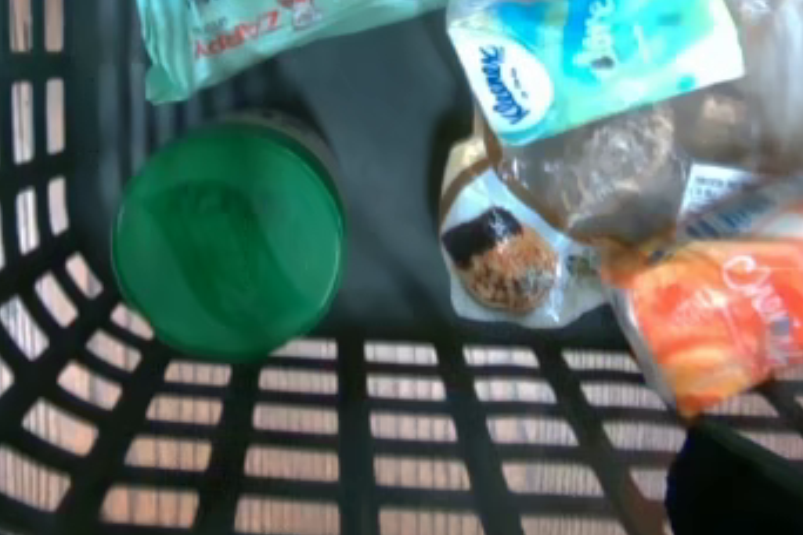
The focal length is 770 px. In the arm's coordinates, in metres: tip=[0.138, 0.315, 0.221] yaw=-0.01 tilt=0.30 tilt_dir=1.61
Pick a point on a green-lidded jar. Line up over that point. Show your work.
Green-lidded jar: pixel (231, 231)
Spot straight below the gripper: (306, 245)
Error right in the picture: about -0.021 m
Error up in the picture: about 0.004 m
Picture right, in the arm's axes = (cos(yaw), sin(yaw)) = (cos(-0.01), sin(-0.01)) = (1.000, -0.010)
Picture up, in the arm's axes = (-sin(yaw), cos(yaw)) = (0.010, 1.000)
Move = error right * picture right + error up * picture up = -0.021 * (1.000, -0.010) + 0.004 * (0.010, 1.000) = (-0.021, 0.004) m
Target = tip + move = (0.138, 0.315) + (-0.021, 0.004) = (0.117, 0.319) m
Distance to move = sqrt((-0.021)^2 + 0.004^2) = 0.021 m
Lined up to begin with (within 0.02 m)? 0.021 >= 0.02, so no
